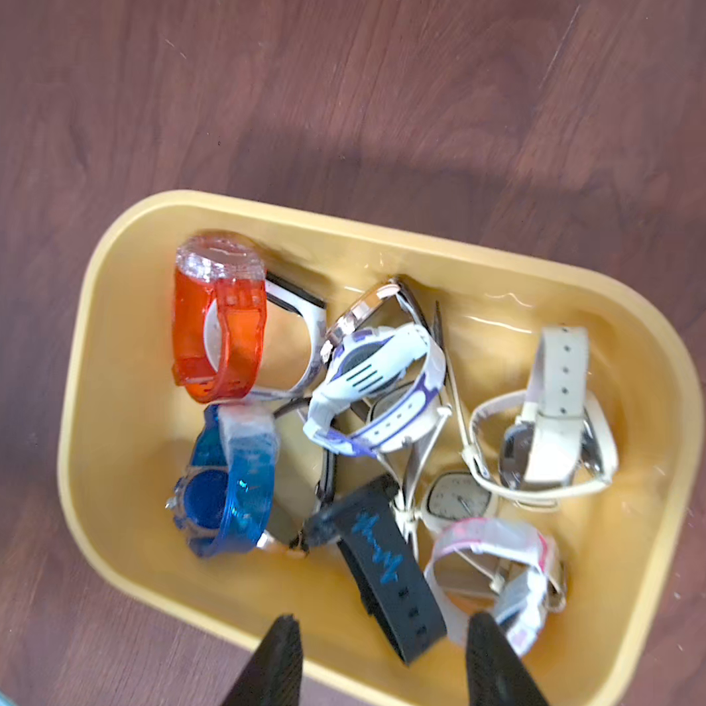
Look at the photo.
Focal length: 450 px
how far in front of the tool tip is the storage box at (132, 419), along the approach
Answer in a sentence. In the gripper's forward direction, the gap from the tips to the storage box measures 134 mm.
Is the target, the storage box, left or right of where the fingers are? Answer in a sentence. To bring the tool in line with the storage box, nudge it left.
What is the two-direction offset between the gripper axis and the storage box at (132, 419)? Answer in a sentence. The in-plane displacement from the gripper axis to the storage box at (132, 419) amounts to 133 mm to the left and 26 mm down.
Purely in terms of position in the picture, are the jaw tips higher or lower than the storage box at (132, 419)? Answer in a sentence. In the picture, the jaw tips appear lower than the storage box at (132, 419).
